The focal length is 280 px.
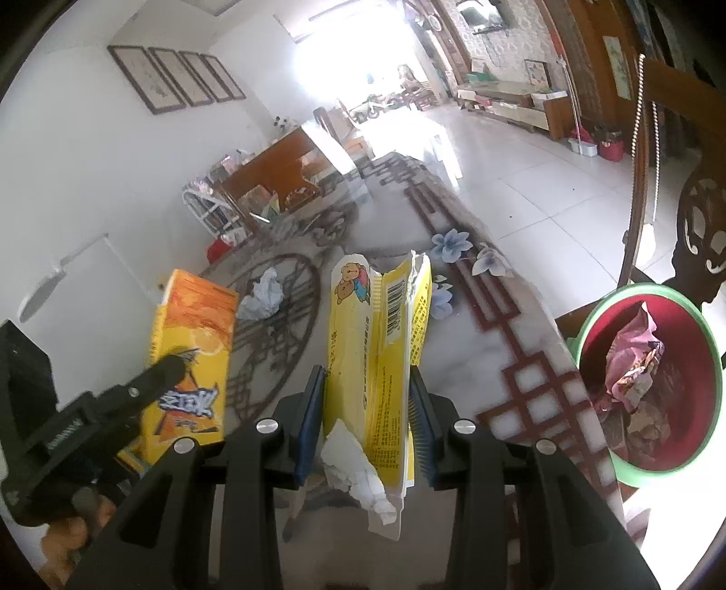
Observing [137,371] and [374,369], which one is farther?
[137,371]

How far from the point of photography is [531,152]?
5.498 ft

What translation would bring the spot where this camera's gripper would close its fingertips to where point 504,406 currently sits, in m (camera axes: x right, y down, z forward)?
(0.114, 0.046, 0.067)

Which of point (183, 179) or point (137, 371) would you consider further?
point (183, 179)

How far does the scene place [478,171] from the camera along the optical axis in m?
1.839

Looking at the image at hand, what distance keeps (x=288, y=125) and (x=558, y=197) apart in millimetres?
3210

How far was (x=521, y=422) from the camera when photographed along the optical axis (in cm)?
18.0

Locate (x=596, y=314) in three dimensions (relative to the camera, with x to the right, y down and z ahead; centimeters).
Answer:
(29.3, 1.1, 26.0)

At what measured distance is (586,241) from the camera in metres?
1.019

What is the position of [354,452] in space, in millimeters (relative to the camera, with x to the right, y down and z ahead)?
(-3, 52, 90)

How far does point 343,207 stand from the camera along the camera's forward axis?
0.588 m

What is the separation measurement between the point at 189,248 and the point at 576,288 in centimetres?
165.8

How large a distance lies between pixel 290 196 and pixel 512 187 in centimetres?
148.7

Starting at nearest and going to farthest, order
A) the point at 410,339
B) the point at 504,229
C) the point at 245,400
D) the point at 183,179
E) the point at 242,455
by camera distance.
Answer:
the point at 242,455
the point at 410,339
the point at 245,400
the point at 183,179
the point at 504,229

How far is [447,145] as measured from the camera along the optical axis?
1.765 meters

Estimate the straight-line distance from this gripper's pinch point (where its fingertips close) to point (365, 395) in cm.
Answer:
2.3

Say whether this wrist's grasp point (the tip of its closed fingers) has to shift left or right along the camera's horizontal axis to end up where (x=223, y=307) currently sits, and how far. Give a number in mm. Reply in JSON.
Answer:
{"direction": "left", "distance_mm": 98}

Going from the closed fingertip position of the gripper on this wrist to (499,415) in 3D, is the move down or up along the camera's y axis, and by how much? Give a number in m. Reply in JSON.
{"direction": "down", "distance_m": 0.052}

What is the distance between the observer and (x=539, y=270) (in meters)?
1.090

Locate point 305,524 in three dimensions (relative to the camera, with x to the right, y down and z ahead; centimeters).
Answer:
(-5.6, 21.1, 20.4)

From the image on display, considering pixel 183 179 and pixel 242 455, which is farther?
pixel 183 179

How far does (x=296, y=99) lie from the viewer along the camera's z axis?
109.65 inches

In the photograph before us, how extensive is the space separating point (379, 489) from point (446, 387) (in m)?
0.166

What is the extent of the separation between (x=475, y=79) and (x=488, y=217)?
2666 millimetres

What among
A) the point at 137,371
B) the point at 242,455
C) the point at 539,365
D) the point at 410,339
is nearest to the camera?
the point at 242,455

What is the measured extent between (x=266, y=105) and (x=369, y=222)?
3468 millimetres

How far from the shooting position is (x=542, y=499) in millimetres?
44
